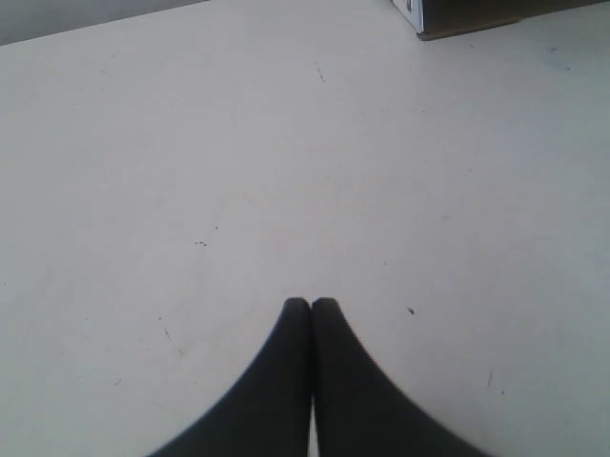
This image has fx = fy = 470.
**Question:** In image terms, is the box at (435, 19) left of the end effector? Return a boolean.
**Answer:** false

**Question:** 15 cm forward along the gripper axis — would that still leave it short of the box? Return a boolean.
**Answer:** true

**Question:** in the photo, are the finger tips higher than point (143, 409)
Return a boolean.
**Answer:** true

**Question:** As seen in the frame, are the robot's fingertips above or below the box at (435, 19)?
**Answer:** below

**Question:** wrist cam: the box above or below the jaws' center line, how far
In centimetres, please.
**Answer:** 8.1 up

